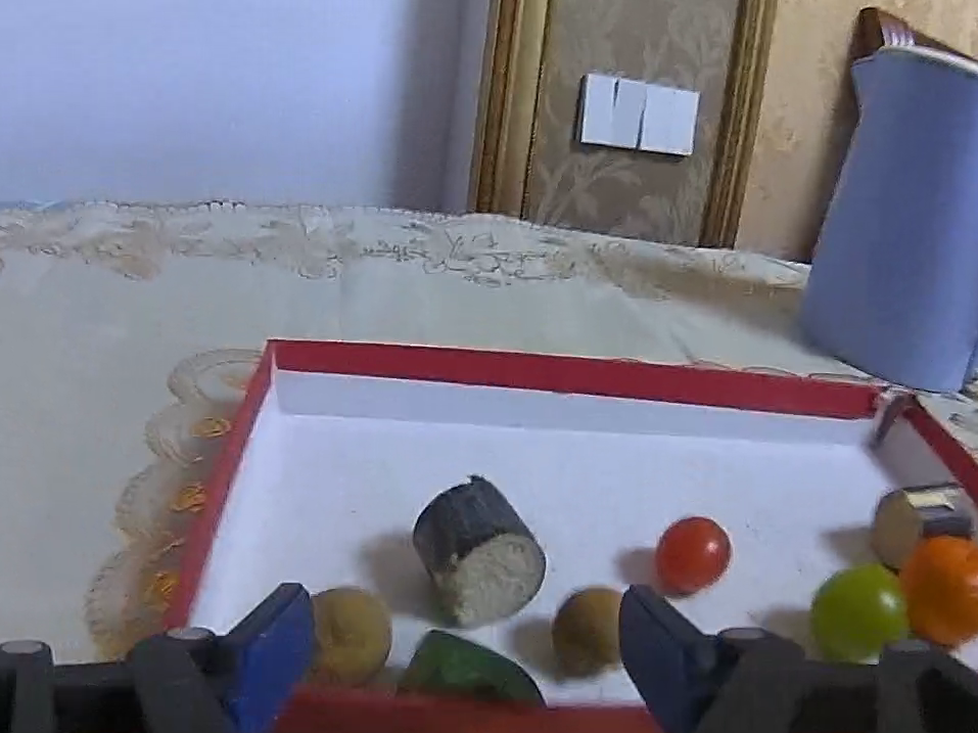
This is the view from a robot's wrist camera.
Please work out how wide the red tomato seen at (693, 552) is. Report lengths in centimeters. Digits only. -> 2.9
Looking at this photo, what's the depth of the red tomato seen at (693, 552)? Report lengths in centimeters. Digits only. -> 24.2
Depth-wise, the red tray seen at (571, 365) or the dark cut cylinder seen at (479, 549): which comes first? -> dark cut cylinder
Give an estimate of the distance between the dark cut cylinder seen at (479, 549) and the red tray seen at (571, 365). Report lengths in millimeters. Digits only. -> 139
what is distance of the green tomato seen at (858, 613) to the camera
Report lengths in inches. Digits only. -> 8.4
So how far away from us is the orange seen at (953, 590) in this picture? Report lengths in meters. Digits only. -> 0.224
